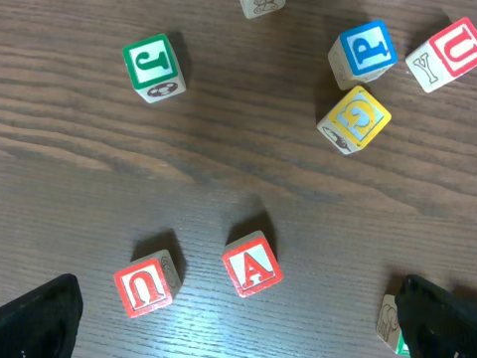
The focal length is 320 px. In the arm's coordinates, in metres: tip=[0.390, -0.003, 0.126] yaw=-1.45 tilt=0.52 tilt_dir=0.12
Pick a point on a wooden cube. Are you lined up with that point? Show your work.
Wooden cube: pixel (148, 281)
Where the gripper would land: (234, 243)
Offset right in the image ≈ -0.052 m
Offset up in the image ≈ -0.024 m
Image right, in the arm's axes = (cos(yaw), sin(yaw)) = (cos(-1.45), sin(-1.45)) = (0.121, -0.993)
Image up, in the arm's axes = (-sin(yaw), cos(yaw)) = (0.993, 0.121)
Move = offset right × image right + offset up × image up = -0.052 × (0.121, -0.993) + (-0.024) × (0.993, 0.121) = (-0.030, 0.049) m
New position = tip + move = (0.390, -0.003) + (-0.030, 0.049) = (0.360, 0.046) m
Distance to move = √((-0.030)² + 0.049²) = 0.057 m
Lined up (within 0.02 m)? 0.057 ≥ 0.02, so no
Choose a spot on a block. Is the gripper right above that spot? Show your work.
Block: pixel (455, 50)
Where the gripper would land: (234, 243)
Offset right in the image ≈ 0.139 m
Offset up in the image ≈ 0.121 m
Image right, in the arm's axes = (cos(yaw), sin(yaw)) = (cos(-1.45), sin(-1.45)) = (0.121, -0.993)
Image up, in the arm's axes = (-sin(yaw), cos(yaw)) = (0.993, 0.121)
Move = offset right × image right + offset up × image up = 0.139 × (0.121, -0.993) + 0.121 × (0.993, 0.121) = (0.137, -0.123) m
New position = tip + move = (0.390, -0.003) + (0.137, -0.123) = (0.527, -0.126) m
Distance to move = √(0.137² + (-0.123)²) = 0.184 m
Lined up (within 0.02 m)? 0.184 ≥ 0.02, so no
